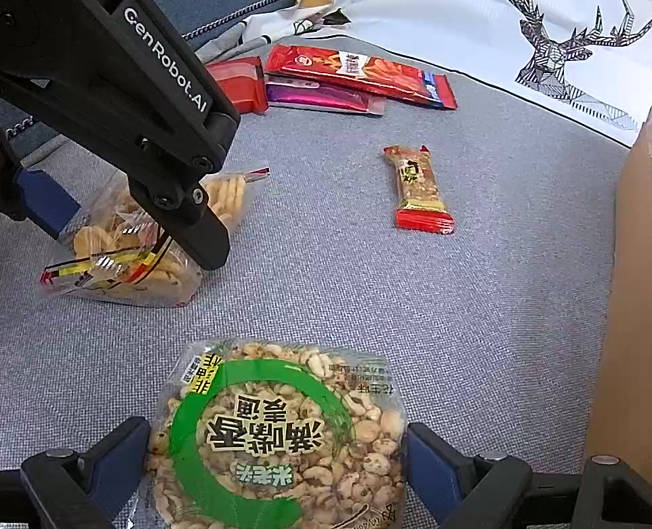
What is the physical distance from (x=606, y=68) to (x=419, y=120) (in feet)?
0.858

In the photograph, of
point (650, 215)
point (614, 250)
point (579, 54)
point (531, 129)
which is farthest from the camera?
point (579, 54)

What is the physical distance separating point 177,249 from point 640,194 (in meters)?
0.245

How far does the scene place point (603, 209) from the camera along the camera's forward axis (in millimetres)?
291

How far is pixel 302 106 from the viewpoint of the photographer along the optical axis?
337mm

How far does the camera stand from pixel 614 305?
22.3cm

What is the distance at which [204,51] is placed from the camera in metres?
0.379

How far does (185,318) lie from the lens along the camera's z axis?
20.2 centimetres

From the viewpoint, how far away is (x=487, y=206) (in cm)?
27.6

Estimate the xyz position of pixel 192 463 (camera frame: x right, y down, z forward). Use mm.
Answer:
(-32, 48, 113)

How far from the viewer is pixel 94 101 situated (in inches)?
4.13

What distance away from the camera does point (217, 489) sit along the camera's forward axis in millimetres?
109

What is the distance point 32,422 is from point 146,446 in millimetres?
78

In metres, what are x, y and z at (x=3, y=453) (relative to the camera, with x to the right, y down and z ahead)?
(-0.117, 0.067, 0.148)

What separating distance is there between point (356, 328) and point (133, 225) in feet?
0.324

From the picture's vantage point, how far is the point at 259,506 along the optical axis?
0.107m

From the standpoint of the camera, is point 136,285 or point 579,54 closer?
point 136,285

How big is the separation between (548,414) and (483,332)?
0.046 meters

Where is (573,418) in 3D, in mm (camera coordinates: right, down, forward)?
(103, 60, 184)

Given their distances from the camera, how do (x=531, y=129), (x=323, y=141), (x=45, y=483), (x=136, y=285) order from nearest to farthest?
1. (x=45, y=483)
2. (x=136, y=285)
3. (x=323, y=141)
4. (x=531, y=129)

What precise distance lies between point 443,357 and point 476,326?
0.025 metres

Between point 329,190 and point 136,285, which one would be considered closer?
point 136,285

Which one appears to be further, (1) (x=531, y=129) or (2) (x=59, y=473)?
(1) (x=531, y=129)
